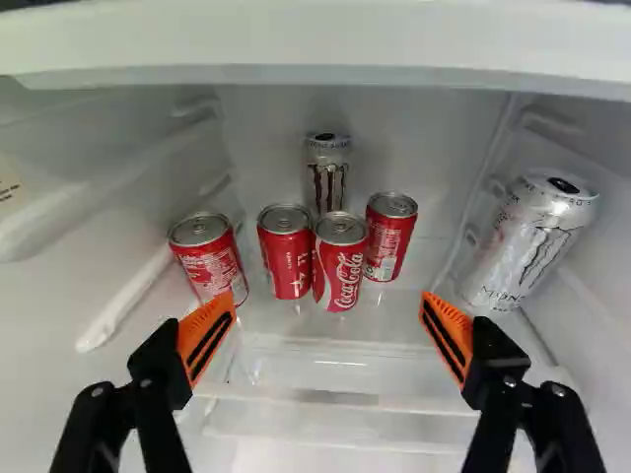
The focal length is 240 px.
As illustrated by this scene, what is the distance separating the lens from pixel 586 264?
0.664 feet

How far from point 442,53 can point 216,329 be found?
176 millimetres

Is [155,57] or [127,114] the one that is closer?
[155,57]

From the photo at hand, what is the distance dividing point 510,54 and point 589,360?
26.9 centimetres

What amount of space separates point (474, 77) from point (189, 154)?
274mm

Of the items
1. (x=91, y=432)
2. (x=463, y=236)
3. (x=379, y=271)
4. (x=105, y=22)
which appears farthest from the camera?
(x=463, y=236)

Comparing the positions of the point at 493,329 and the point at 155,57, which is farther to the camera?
the point at 493,329

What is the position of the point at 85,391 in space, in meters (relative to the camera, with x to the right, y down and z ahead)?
(-0.103, 0.063, 0.098)

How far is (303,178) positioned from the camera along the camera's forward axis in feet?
0.986

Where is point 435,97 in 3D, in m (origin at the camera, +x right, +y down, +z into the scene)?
(0.137, -0.185, 0.291)

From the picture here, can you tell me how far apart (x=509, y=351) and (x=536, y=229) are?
0.430ft

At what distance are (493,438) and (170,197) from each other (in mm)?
284

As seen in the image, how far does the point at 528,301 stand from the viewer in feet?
0.864

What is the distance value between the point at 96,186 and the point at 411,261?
427 mm

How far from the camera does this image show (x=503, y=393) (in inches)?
3.88

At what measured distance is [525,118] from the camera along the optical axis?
0.901 ft

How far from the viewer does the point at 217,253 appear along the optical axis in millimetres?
217

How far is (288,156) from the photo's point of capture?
34.6 centimetres

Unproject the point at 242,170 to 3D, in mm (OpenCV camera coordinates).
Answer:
(-128, -115, 361)

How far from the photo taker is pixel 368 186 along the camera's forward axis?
0.365 meters

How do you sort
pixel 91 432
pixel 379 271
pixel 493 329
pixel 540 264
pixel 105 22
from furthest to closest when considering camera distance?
pixel 379 271 > pixel 540 264 > pixel 493 329 > pixel 91 432 > pixel 105 22

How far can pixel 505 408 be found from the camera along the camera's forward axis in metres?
0.093

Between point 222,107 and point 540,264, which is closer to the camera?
point 540,264
